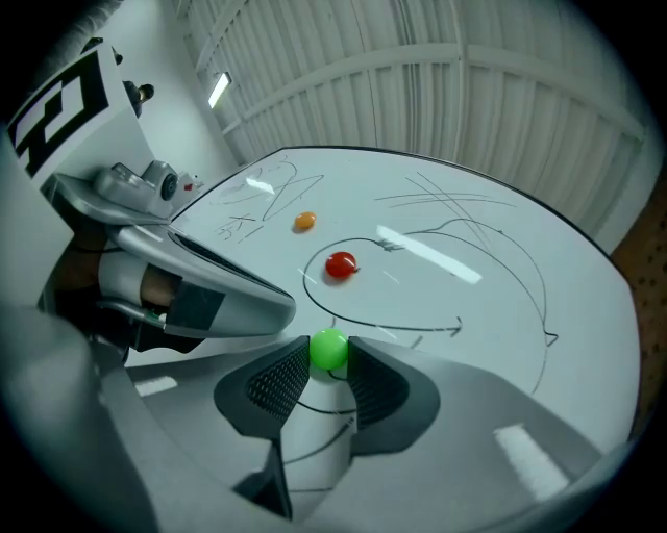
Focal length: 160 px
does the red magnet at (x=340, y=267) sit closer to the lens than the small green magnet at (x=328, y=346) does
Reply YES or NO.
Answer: NO
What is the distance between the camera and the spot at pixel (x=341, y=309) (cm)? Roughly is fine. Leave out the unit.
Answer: 13
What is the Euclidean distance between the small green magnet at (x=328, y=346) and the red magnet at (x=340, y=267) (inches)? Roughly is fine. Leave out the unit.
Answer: 3
